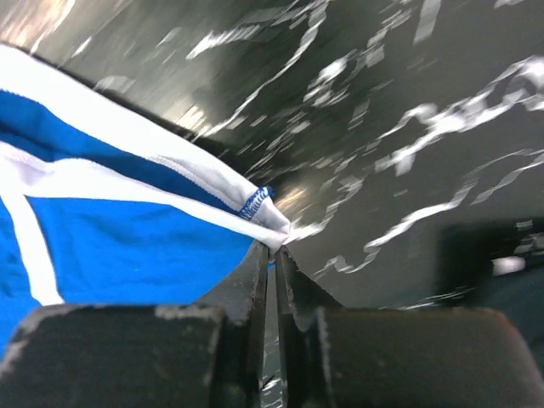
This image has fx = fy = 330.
the camera and the surface at (x=409, y=201) less than 36 cm apart?
Yes.
Say how far the surface at (x=409, y=201) is from the surface at (x=193, y=362).
Approximately 16.9 cm.
From the camera's point of view, is the surface at (x=248, y=93) more than 7 cm away?
Yes.
I'd like the distance from the camera to the surface at (x=193, y=362).
Approximately 3.0 cm.
Depth to the surface at (x=527, y=115), please.
Approximately 16.2 cm.
whats closer to the camera the surface at (x=175, y=295) or the surface at (x=398, y=37)
The surface at (x=398, y=37).
Find the depth of the surface at (x=483, y=73).
Approximately 15.1 cm.
